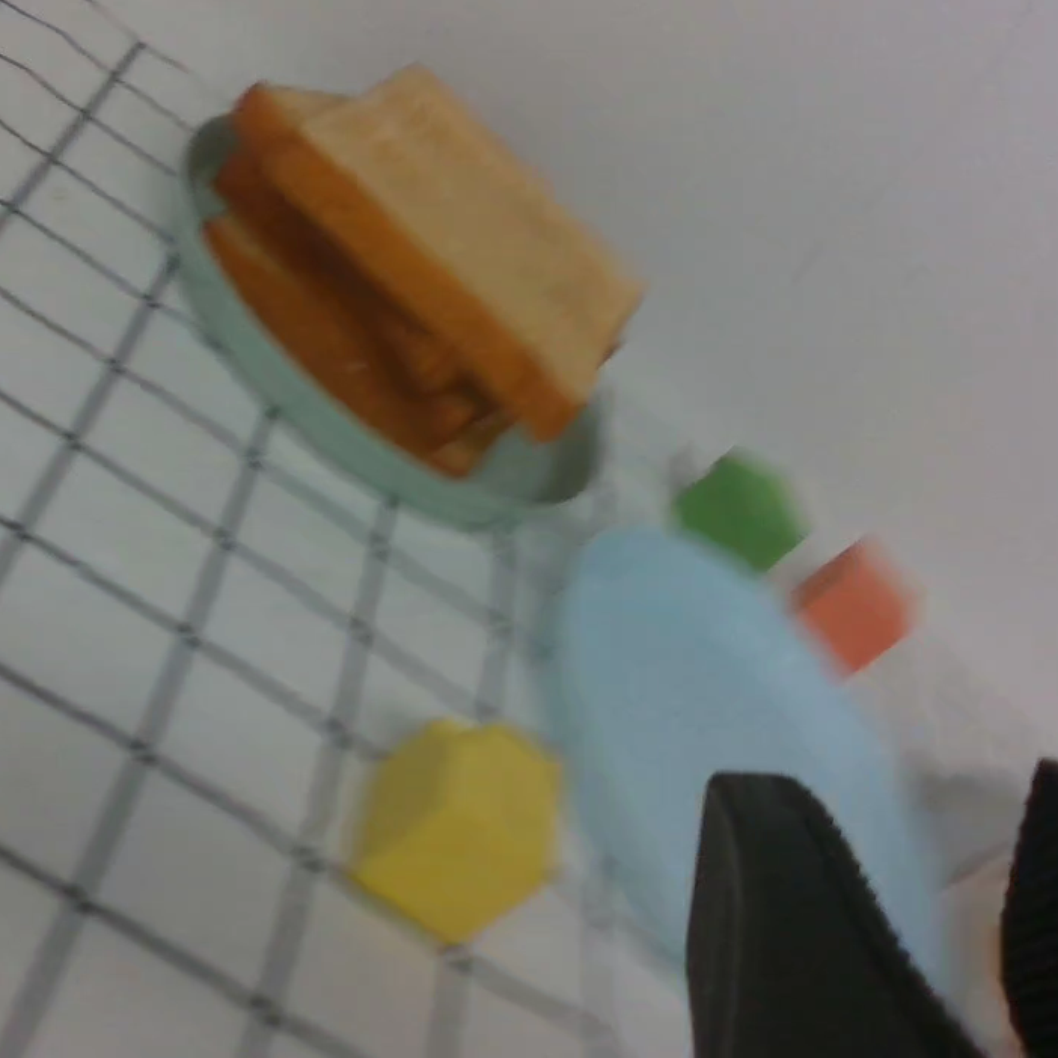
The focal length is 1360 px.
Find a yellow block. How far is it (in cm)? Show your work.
Location: (458, 822)
Opposite edges: (403, 913), (521, 734)
Size in the image = sqrt((521 - 403)^2 + (913 - 734)^2) = 214 px
True size: about 5.0 cm
Depth = focal length * true size / size in the image = 1360 * 5.0 / 214 = 31.8 cm
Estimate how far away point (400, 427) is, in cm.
43.4
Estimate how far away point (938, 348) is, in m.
0.608
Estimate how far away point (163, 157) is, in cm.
51.3
